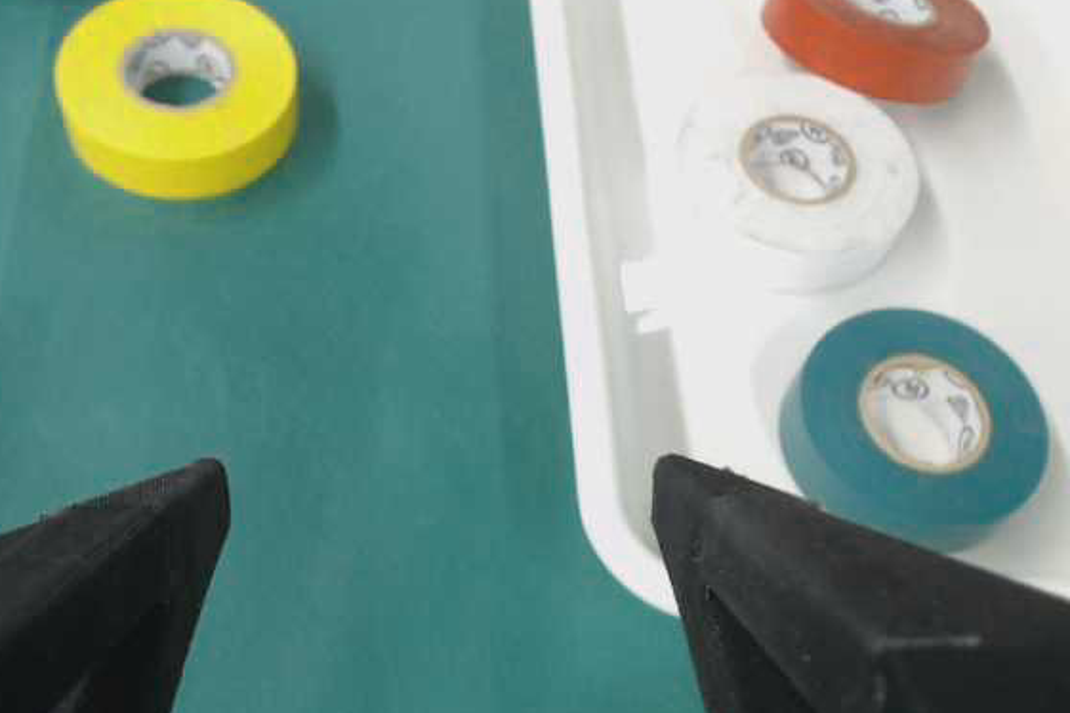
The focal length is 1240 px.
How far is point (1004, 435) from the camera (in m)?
0.344
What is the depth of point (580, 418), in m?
0.309
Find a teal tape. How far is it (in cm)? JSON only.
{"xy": [843, 469], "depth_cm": 33.5}
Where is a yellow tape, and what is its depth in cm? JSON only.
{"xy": [206, 147], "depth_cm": 36.9}
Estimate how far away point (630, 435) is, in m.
0.352
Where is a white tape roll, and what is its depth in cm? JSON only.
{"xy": [800, 174], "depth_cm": 39.3}
